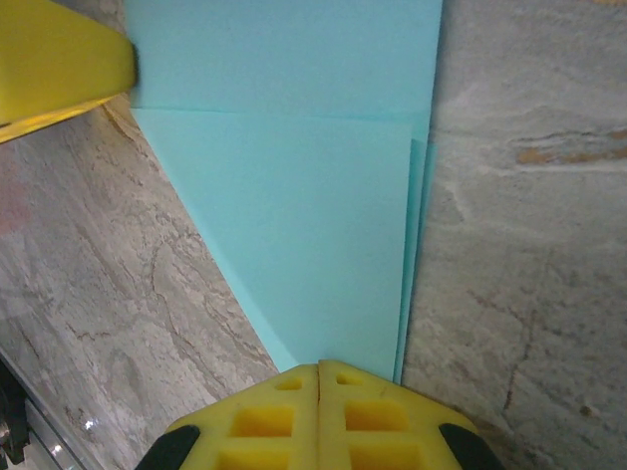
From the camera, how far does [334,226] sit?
84 mm

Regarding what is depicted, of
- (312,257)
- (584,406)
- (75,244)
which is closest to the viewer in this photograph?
(584,406)

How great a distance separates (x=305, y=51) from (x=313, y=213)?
3.4 cm

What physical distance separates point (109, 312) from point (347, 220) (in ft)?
0.420

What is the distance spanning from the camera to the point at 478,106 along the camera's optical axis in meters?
0.063

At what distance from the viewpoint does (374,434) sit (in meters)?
0.061

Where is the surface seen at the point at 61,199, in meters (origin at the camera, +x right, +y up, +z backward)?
(-0.111, 0.016, -0.171)

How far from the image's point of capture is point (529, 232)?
0.062 metres

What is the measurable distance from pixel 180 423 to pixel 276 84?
0.231 feet

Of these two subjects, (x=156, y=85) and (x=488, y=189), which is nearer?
(x=488, y=189)

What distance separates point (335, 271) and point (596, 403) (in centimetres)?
5.1

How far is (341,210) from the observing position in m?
0.082

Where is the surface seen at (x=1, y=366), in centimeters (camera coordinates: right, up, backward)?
(-23.1, -9.8, -28.7)

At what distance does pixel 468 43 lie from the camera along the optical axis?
6.3cm

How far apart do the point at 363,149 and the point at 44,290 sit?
0.207 m

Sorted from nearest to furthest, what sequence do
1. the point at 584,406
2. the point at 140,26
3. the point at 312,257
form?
the point at 584,406 → the point at 312,257 → the point at 140,26

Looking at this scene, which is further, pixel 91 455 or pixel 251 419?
pixel 91 455

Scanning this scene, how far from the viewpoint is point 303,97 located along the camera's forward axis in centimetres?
8.3

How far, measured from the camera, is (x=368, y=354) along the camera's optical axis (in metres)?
0.085

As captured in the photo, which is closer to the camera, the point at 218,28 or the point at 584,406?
the point at 584,406

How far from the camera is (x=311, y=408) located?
69mm

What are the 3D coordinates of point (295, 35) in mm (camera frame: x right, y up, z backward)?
(-4, 42, -81)

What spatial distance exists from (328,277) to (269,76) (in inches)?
1.86
